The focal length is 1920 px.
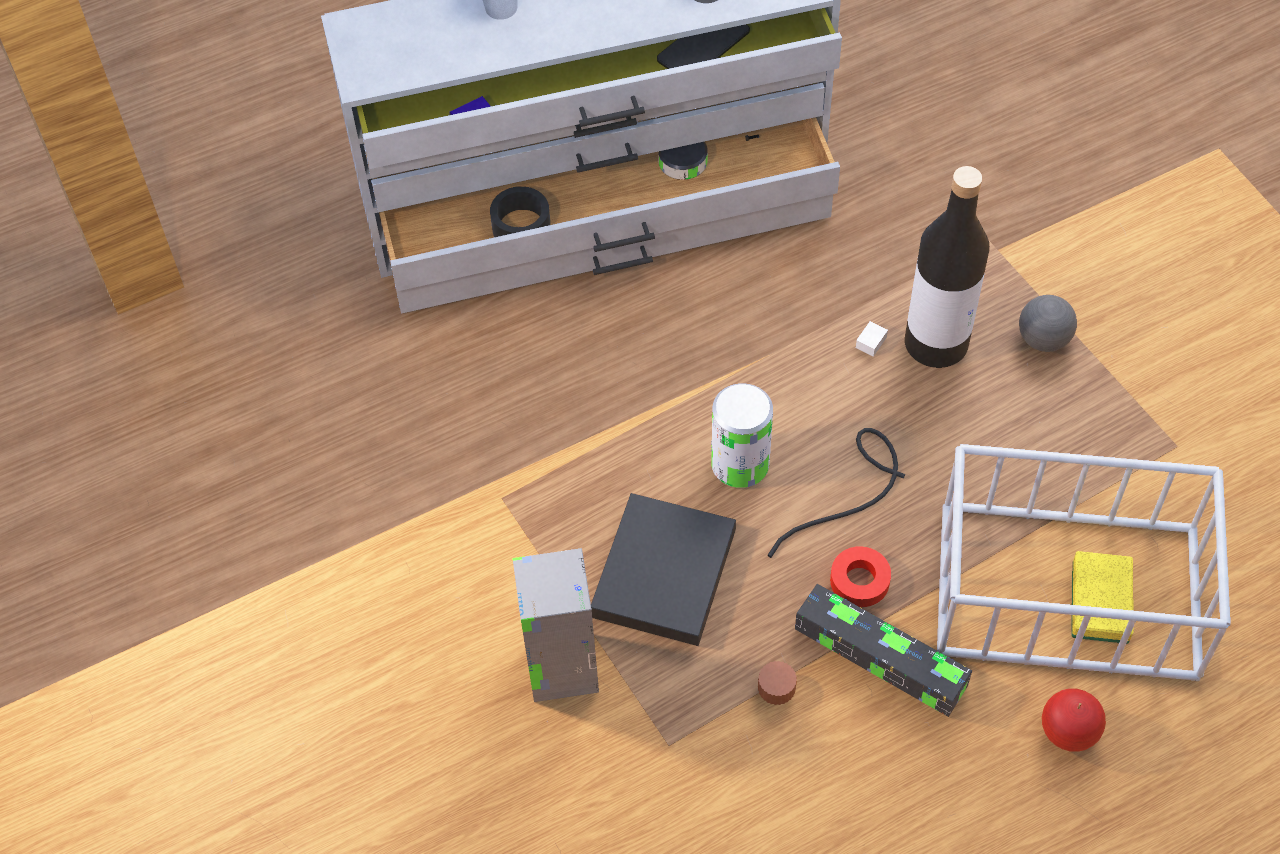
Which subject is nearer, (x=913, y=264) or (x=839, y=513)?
(x=839, y=513)

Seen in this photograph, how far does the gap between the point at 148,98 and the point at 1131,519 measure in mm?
2175

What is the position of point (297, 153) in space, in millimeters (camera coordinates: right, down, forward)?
(-623, -497, 3500)

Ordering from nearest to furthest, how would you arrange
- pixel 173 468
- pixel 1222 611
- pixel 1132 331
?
pixel 1222 611, pixel 1132 331, pixel 173 468

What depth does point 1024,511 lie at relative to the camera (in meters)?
2.140

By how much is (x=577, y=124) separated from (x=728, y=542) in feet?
3.900

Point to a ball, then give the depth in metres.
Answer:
(1048,323), 2.218 metres

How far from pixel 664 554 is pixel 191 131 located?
1.797m

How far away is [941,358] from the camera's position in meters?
2.244

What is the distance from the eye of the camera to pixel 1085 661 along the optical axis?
6.697 ft

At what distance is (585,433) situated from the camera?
124.52 inches

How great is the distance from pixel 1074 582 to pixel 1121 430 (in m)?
0.221

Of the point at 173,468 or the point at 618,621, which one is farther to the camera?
the point at 173,468

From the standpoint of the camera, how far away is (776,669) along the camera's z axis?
6.664ft

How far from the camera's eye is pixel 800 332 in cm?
326.3

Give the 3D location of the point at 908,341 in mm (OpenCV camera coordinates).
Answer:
(315, -100, 2260)

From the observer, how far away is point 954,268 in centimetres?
210.1

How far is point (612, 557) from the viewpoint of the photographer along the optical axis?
6.904 feet
